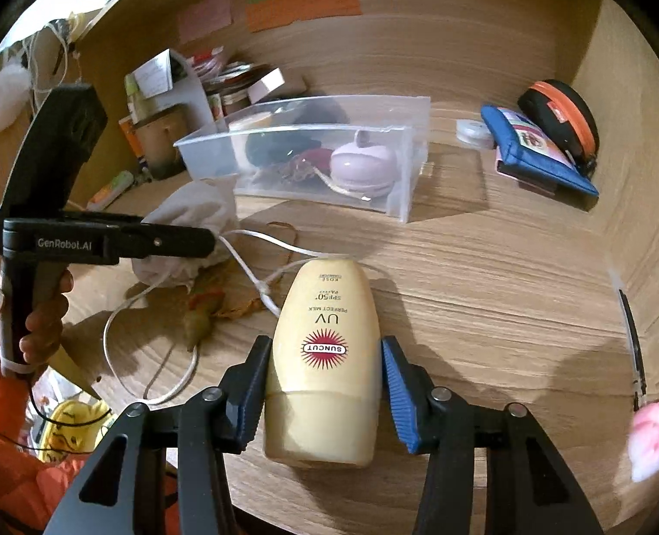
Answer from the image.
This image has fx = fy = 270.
Estimate the camera's range to the surface at (174, 279). [millimeters]
=> It's about 157 millimeters away.
I'd like the distance from the camera to the surface at (382, 253). [millimeters]
=> The depth is 182 millimeters.
What is the depth value of the surface at (489, 110), in millimeters?
=> It's roughly 286 millimeters from the lens.
Estimate depth: the surface at (397, 438). [millimeters]
=> Its depth is about 95 millimeters.
For this image, determine the depth of the surface at (173, 202). [millimeters]
=> That's 148 millimeters.
What is the Euclidean distance between the surface at (180, 264) and the surface at (416, 111), in millimeters?
=> 294 millimeters or so.
